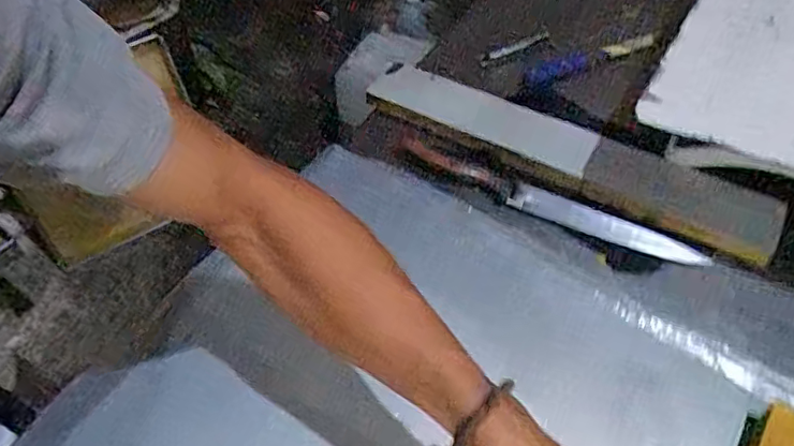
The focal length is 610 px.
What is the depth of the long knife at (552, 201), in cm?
61.0
